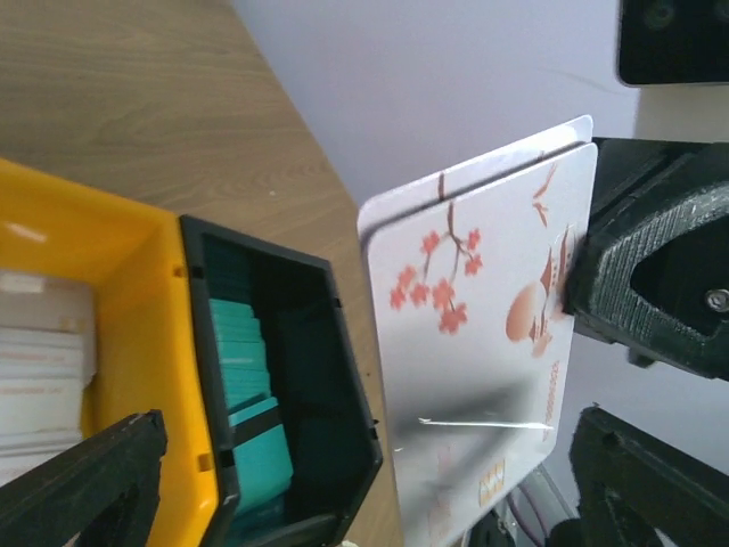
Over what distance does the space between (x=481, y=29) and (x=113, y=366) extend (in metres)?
0.52

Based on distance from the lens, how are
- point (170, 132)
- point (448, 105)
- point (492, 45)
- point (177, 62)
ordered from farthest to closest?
point (448, 105) > point (492, 45) > point (177, 62) > point (170, 132)

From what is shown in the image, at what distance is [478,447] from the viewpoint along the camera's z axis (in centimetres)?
9.2

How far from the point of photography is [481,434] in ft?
0.30

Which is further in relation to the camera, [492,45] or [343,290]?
[492,45]

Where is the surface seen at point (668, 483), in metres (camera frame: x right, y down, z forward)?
(0.044, 0.030, 0.064)

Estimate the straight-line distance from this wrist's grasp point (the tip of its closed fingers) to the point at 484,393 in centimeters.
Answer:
2.7

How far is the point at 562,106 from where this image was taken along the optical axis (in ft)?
1.69

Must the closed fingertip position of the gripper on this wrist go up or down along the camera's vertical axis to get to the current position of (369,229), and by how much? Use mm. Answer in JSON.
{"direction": "up", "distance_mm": 40}

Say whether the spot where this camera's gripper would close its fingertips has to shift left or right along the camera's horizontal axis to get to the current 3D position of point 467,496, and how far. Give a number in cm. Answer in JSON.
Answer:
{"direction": "right", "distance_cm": 2.2}

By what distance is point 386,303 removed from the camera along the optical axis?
61 mm

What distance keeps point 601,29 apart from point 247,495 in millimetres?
559

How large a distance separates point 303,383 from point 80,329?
0.450 feet

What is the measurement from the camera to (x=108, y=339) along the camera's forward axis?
22.8cm

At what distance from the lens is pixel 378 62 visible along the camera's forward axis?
0.57 metres

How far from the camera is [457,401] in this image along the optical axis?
0.266 ft

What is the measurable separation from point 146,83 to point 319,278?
230 millimetres

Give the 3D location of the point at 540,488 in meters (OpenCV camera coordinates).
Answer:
(0.263, 0.310, 0.655)

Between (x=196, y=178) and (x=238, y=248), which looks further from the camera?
(x=196, y=178)

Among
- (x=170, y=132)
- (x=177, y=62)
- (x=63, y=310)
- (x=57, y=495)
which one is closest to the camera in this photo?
(x=57, y=495)

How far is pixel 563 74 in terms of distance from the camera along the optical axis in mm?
505

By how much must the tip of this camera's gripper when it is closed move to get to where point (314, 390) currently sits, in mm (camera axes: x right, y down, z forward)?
(-33, 41, 203)

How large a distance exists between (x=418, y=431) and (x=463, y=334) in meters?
0.02

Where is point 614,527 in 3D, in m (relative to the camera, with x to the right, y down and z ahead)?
(0.045, 0.045, 0.079)

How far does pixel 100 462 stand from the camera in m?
0.07

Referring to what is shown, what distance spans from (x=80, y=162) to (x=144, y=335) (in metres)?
0.15
